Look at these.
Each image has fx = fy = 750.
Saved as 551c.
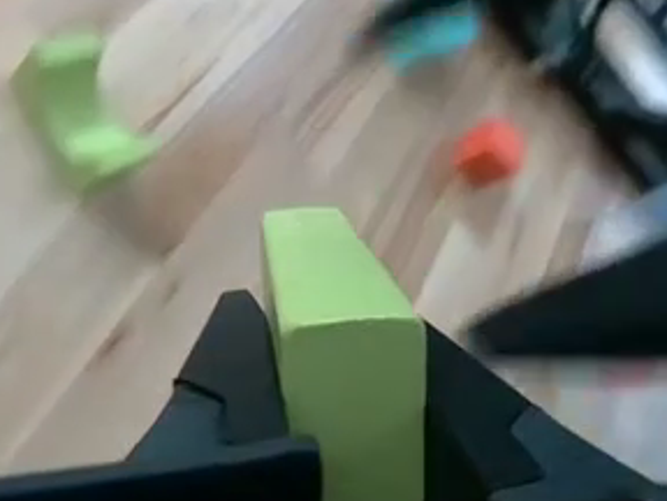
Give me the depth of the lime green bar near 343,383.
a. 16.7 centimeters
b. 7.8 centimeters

b.

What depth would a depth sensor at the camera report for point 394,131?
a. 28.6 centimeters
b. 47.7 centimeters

b.

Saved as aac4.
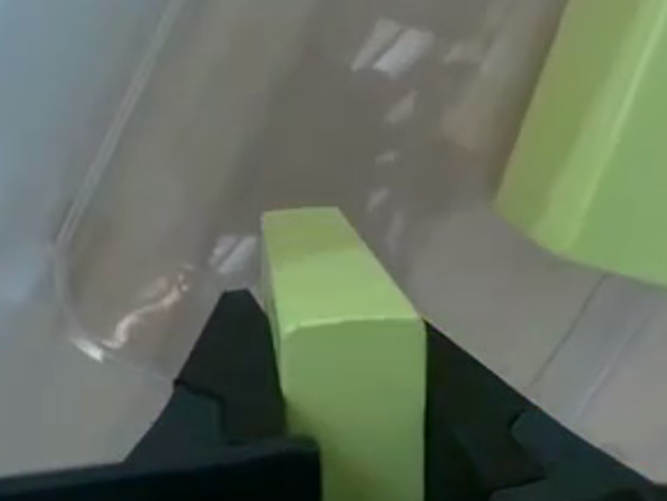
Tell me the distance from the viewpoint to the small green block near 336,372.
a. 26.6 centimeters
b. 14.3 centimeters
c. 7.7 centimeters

c.

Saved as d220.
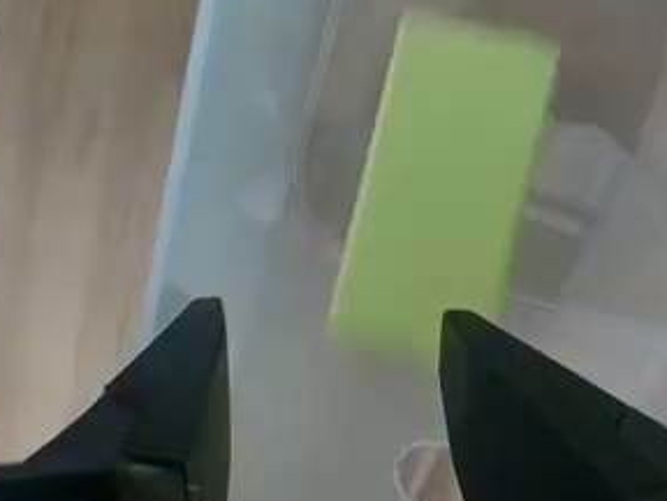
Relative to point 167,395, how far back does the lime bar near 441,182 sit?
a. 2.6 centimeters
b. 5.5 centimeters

b.

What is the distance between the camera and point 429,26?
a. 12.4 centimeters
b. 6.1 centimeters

a.

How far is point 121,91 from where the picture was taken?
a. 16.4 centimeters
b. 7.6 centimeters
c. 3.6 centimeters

a.

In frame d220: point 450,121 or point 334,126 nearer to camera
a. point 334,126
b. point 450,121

b.

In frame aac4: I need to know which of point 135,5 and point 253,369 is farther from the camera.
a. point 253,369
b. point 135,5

b.

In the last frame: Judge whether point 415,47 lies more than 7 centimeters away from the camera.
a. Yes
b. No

a.

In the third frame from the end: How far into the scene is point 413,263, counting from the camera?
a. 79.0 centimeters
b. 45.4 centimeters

b.

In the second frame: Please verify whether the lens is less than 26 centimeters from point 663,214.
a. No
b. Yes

b.

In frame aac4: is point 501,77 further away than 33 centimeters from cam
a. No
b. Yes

a.

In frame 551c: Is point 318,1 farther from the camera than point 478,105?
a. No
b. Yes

a.

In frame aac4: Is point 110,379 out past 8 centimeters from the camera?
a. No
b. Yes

b.

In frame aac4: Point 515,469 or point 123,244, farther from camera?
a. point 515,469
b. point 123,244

b.

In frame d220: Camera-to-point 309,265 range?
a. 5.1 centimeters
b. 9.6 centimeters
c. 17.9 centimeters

c.

